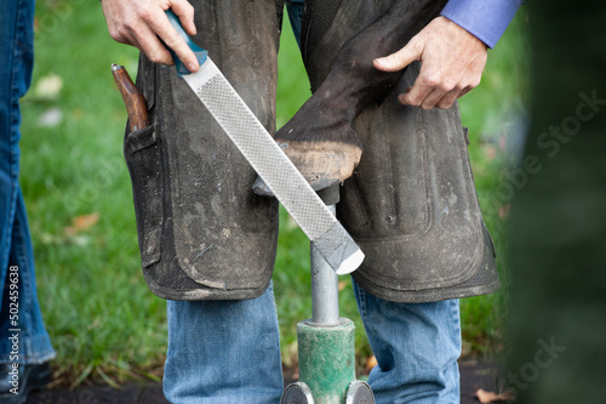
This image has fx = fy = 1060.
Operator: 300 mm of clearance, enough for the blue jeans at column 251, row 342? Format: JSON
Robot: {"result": false}
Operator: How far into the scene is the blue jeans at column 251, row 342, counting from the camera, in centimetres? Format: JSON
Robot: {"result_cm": 167.3}
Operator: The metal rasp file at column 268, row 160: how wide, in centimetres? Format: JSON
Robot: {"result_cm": 3.9}
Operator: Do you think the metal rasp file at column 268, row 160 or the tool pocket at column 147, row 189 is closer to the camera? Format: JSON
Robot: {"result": "metal rasp file"}
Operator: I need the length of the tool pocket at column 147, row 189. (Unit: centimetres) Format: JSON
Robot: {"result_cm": 20.5}
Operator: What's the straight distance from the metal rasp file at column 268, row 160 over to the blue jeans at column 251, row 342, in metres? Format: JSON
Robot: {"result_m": 0.429}
